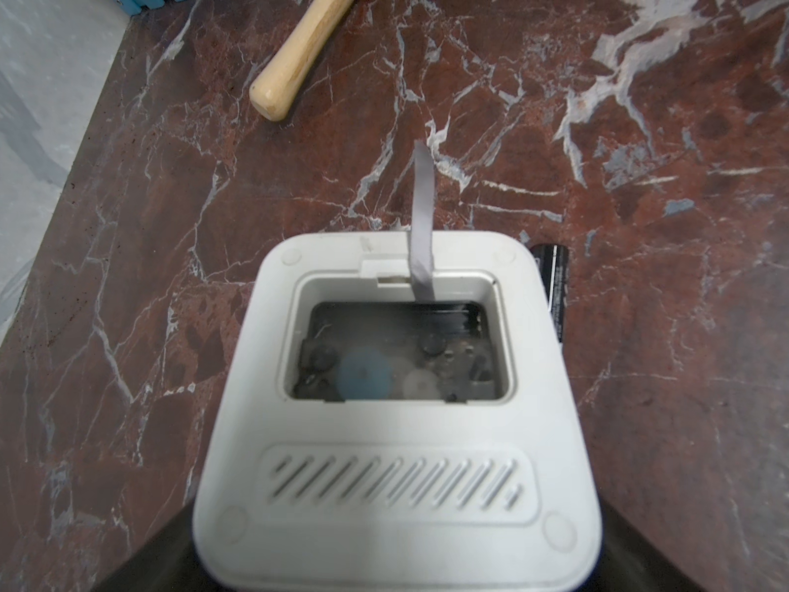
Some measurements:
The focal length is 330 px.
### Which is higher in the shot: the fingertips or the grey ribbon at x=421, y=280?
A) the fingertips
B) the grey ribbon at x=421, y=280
B)

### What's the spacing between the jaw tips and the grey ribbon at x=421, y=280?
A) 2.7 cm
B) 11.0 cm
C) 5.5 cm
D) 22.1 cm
C)

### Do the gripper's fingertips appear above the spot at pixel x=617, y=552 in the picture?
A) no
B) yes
B)

